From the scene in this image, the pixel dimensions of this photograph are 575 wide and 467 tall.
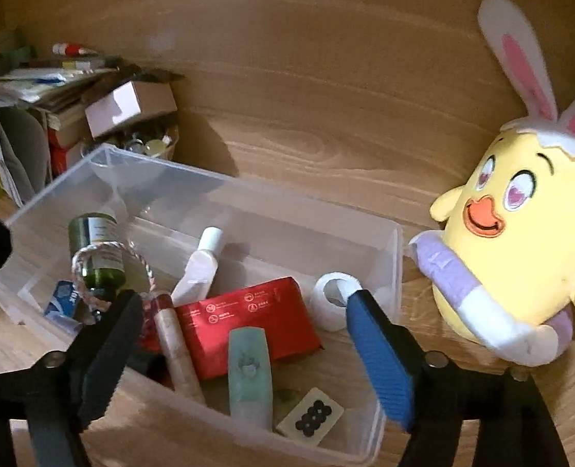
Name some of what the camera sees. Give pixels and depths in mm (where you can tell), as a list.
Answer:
- green glass bottle (96,259)
- clear plastic box (196,192)
- small white bottle (205,263): 236 mm
- red tube (175,344): 174 mm
- pale green case (248,377): 166 mm

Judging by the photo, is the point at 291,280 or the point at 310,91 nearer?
the point at 291,280

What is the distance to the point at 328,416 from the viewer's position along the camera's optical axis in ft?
0.517

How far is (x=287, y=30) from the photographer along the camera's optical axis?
24.5 cm

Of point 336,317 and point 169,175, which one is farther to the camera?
point 169,175

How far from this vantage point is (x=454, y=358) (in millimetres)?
223

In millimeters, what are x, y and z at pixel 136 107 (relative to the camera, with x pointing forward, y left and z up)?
(253, 138, 117)

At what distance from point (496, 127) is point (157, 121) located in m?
0.347

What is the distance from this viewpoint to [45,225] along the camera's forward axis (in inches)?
7.53

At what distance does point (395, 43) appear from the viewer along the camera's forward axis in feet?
0.752

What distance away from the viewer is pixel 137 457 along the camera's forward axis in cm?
14.1

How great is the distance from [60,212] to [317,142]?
0.811 ft

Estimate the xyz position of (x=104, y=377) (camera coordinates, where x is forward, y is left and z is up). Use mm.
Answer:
(71, 49, -41)

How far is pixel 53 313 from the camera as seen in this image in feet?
0.586

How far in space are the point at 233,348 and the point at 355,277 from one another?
125 millimetres

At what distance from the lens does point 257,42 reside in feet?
0.848

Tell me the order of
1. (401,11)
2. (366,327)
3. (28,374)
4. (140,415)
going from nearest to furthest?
(28,374), (366,327), (140,415), (401,11)

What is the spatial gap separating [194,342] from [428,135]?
0.266 meters
